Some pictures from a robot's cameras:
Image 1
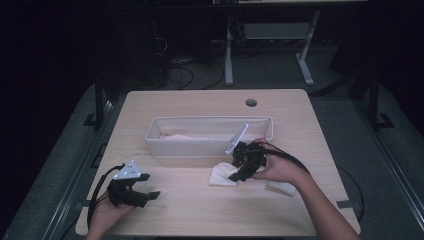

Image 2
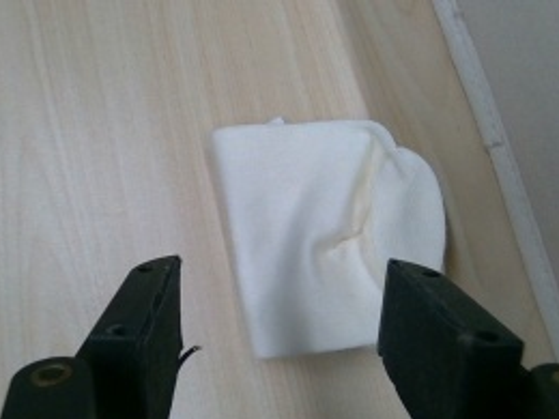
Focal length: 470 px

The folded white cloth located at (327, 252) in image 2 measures 0.08 meters across.
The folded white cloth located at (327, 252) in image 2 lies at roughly 0.18 meters from the camera.
